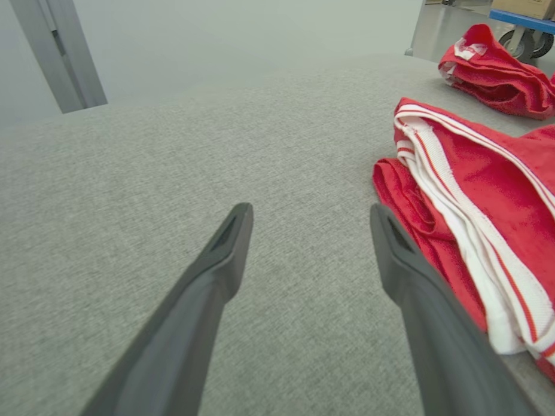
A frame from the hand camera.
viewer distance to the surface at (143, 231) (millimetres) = 164
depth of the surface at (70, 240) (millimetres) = 159
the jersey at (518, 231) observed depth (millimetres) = 162
